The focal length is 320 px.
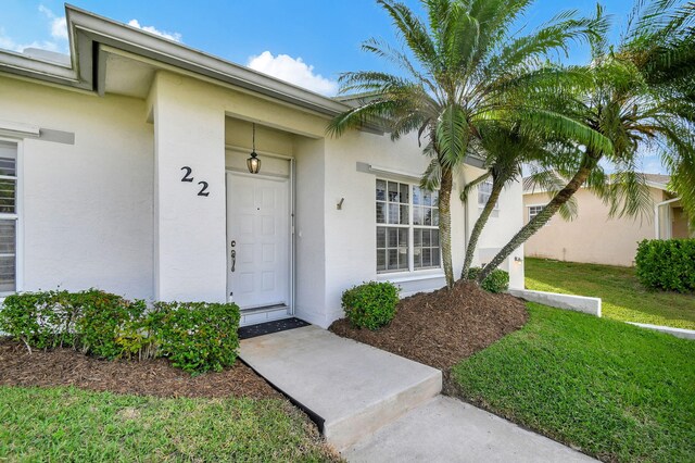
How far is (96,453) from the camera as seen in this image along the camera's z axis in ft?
7.09

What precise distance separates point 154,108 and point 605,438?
6341 mm

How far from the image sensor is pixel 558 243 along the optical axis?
17500 mm

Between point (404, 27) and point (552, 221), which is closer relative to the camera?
point (404, 27)

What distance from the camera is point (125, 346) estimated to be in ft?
11.6

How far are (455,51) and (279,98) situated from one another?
2785 millimetres

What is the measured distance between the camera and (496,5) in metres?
4.80

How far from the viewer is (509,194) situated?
11.2m

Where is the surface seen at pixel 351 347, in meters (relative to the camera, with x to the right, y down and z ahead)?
(0.06, 1.77, 4.93)

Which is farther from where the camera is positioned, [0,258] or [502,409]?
[0,258]

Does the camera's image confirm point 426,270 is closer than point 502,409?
No

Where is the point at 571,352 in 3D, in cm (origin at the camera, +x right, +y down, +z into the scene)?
(327, 177, 469)

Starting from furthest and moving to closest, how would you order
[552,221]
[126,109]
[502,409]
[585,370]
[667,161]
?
[552,221] → [667,161] → [126,109] → [585,370] → [502,409]

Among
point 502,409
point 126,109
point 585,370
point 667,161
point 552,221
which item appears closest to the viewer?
point 502,409

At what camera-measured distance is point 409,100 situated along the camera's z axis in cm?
547

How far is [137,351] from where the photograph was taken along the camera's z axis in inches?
145

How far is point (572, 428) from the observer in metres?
3.19

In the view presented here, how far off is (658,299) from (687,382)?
6.64 metres

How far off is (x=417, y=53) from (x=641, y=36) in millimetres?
3737

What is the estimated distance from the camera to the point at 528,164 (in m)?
7.66

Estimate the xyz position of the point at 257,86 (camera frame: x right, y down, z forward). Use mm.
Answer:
(-1302, -2107, 4676)

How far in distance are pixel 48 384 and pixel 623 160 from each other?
9.69 meters

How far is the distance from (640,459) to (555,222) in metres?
17.4
